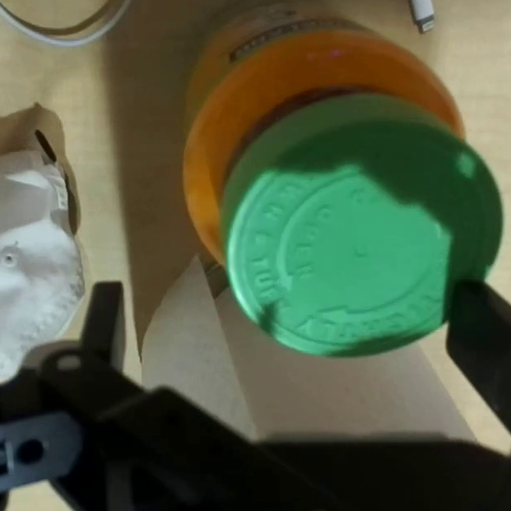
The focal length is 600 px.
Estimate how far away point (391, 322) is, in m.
0.16
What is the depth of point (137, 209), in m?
0.35
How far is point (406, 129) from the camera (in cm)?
14.1
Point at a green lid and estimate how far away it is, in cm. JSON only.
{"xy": [361, 210], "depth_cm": 14.9}
